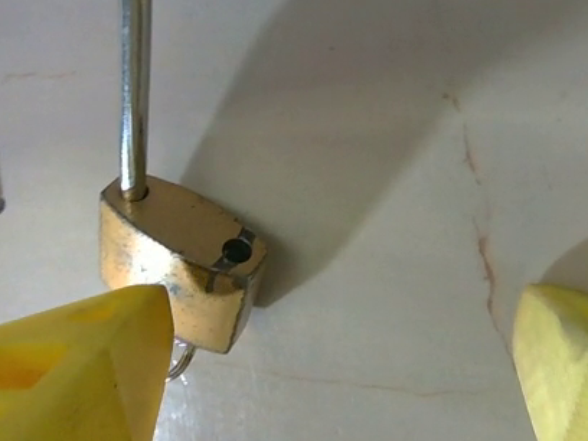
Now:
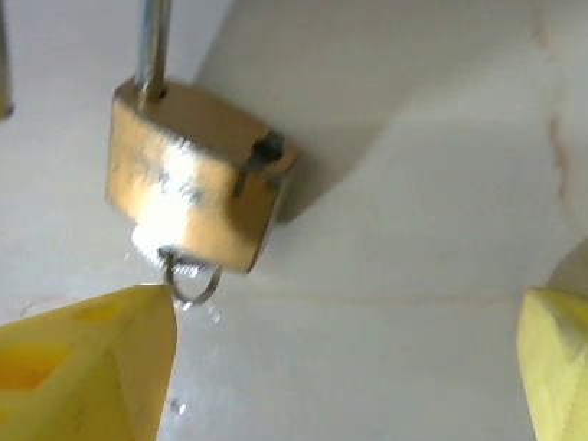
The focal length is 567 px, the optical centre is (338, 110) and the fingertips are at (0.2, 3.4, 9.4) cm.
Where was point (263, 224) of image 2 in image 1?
[235, 312]
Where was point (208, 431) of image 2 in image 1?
out of view
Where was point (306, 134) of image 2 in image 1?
[277, 231]
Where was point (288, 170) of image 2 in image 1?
[254, 270]
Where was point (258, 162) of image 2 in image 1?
[227, 263]
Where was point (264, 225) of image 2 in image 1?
[237, 313]
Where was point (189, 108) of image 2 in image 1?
[168, 210]
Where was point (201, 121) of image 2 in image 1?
[177, 224]
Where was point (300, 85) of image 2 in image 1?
[272, 187]
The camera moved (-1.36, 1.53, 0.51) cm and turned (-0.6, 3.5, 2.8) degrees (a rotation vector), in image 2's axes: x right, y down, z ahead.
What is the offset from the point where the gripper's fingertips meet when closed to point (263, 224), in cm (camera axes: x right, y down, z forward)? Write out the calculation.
In image 1: (235, 312)
Lens distortion: small
Corrected for the turn = (235, 312) rotated by (0.6, -3.5, -2.8) degrees = (209, 313)
Parallax in y = 313 − 224 = 89 px
Pixels from centre = 313 − 110 = 203 px
Depth = (focal length × move down − pixels from centre × move ahead) / parallax = (567 × 1.53 − 203 × 0.51) / 89 = (867.51 − 103.53) / 89 = 763.98 / 89 = 8.6 cm
Right of the camera = (x − centre x) × depth / focal length = (263 − 338) × 8.6 / 567 = -1.1 cm
Down from the camera = (y − centre y) × depth / focal length = (224 − 110) × 8.6 / 567 = 1.7 cm
From the fingertips = (right, down, depth) − fingertips = (-1.1, 1.7, 8.6) − (0.2, 3.4, 9.4) = (-1.3, -1.7, -0.8) cm
If I closed now, would that point be between the fingertips? no
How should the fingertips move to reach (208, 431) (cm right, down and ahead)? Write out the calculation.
In image 1: out of view, so can't triangulate
Depth ≈ 12.3 cm
Right of the camera ≈ -2.9 cm
Down from the camera ≈ 7.1 cm
From the fingertips = (right, down, depth) − fingertips = (-2.9, 7.1, 12.3) − (0.2, 3.4, 9.4) = (-3.1, 3.7, 2.9) cm
If I closed now, would that point be between the fingertips? no
